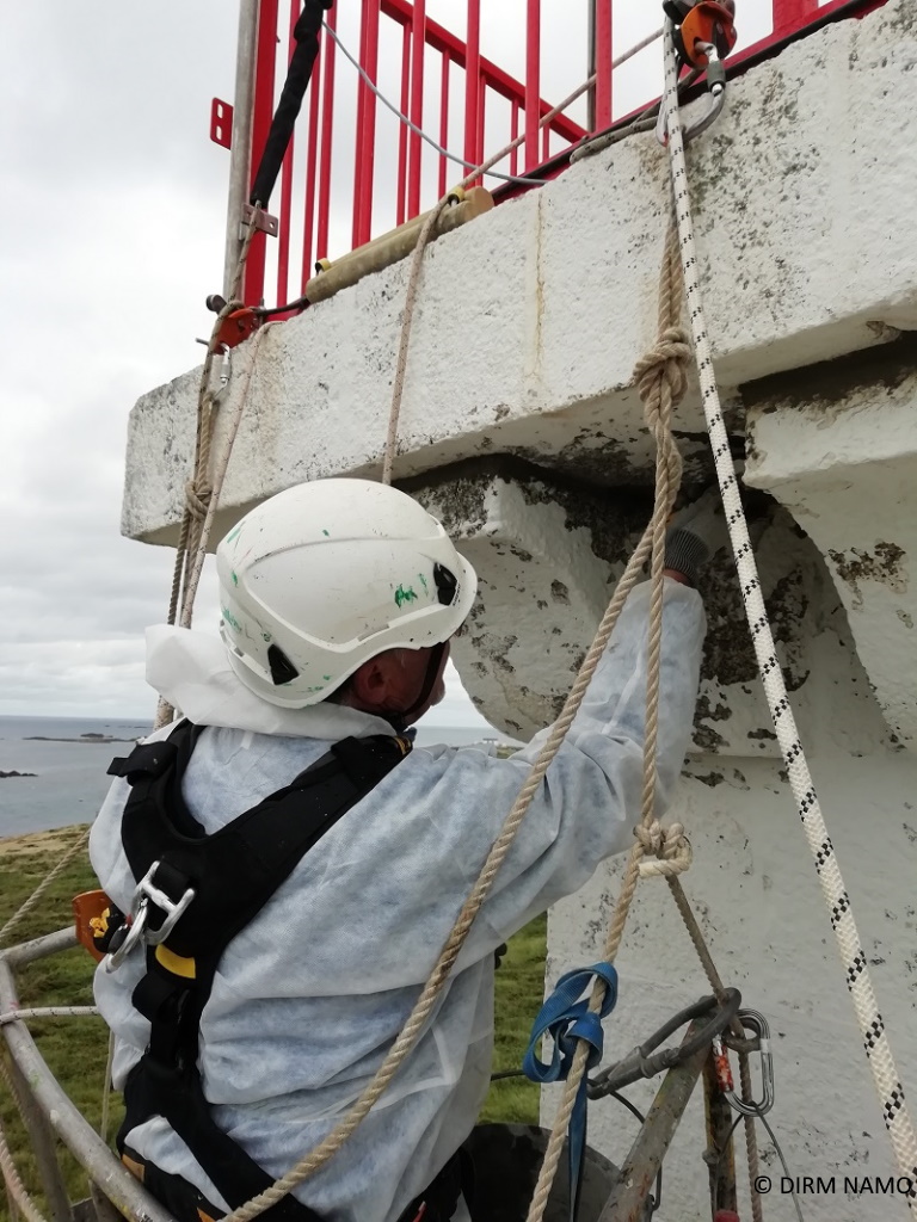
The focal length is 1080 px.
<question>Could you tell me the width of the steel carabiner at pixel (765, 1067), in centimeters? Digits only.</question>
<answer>5.8</answer>
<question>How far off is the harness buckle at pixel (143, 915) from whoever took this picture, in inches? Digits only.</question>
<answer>40.1</answer>
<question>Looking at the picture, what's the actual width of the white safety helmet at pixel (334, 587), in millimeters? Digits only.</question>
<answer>196</answer>
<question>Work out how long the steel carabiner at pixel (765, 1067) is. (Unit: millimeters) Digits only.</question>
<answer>117</answer>
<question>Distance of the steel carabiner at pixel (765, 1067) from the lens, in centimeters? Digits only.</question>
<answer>117.9</answer>
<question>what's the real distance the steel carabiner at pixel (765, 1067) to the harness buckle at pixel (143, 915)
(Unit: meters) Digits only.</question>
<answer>0.684</answer>
